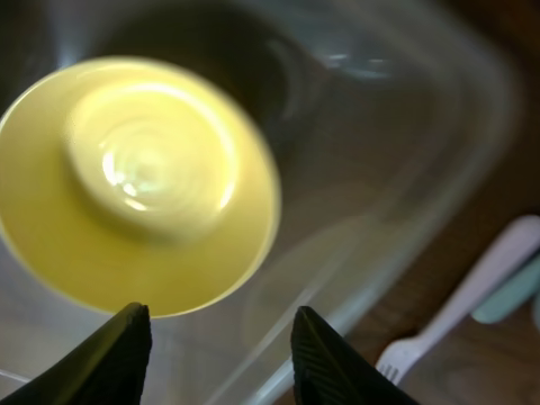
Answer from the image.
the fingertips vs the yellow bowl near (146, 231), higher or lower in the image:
lower
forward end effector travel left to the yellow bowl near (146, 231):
10.3 cm
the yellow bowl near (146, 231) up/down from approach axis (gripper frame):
2.7 cm down
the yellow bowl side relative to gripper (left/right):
left
